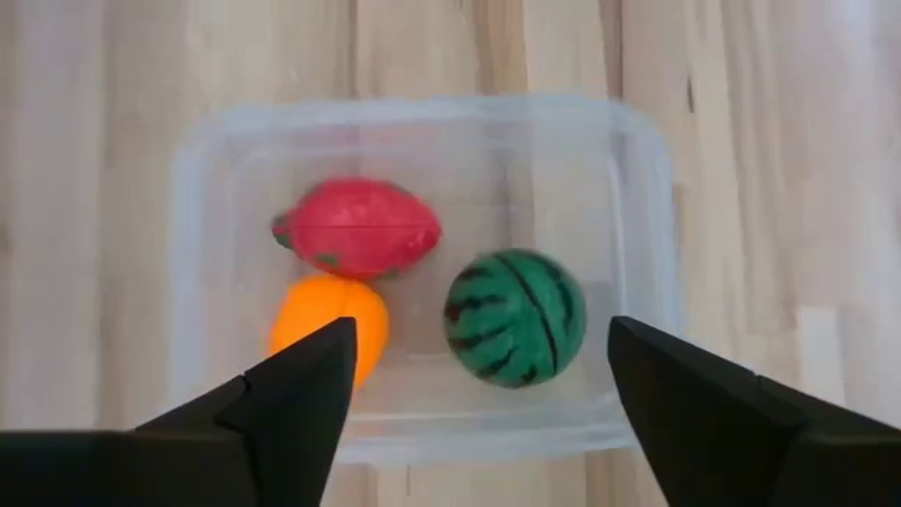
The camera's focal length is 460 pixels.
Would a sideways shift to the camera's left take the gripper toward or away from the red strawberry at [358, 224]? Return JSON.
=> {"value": "toward"}
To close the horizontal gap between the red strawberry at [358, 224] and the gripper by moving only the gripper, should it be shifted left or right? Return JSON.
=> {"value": "left"}
